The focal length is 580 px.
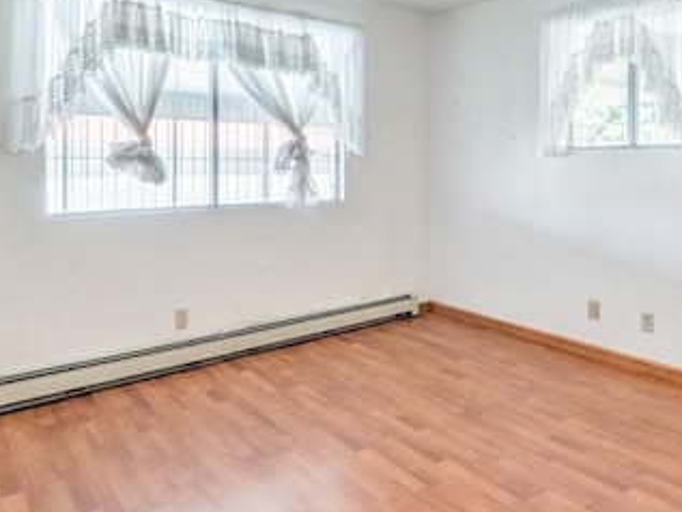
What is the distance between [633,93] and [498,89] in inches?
44.6

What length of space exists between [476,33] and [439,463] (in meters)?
3.20

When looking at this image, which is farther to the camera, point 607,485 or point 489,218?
point 489,218

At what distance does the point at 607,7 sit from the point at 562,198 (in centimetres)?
127

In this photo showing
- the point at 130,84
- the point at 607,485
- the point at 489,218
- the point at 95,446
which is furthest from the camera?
the point at 489,218

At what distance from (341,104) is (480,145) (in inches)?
44.3

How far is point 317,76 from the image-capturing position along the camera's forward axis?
13.2 ft

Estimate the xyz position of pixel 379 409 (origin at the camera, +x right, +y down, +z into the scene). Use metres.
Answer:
(0.23, 0.77, 3.07)

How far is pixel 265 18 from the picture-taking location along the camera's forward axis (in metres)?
3.81

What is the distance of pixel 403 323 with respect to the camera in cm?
461

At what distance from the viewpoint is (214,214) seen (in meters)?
3.89

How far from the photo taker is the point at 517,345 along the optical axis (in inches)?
159

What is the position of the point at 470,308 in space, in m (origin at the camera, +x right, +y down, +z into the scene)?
(1.05, 0.40, 4.56)

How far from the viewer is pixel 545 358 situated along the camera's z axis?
3.73 m

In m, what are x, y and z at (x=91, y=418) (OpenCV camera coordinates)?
(-1.19, 0.77, 3.21)

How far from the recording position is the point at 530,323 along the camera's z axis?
4.07 m

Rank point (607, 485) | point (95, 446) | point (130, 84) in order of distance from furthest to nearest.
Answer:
point (130, 84) > point (95, 446) > point (607, 485)

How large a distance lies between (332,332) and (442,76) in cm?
223

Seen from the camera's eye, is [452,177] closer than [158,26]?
No

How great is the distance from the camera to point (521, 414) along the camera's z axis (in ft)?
9.60

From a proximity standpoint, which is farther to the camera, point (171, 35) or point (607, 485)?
point (171, 35)

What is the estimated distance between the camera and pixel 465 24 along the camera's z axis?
4327 mm

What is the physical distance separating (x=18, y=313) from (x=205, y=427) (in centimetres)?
120
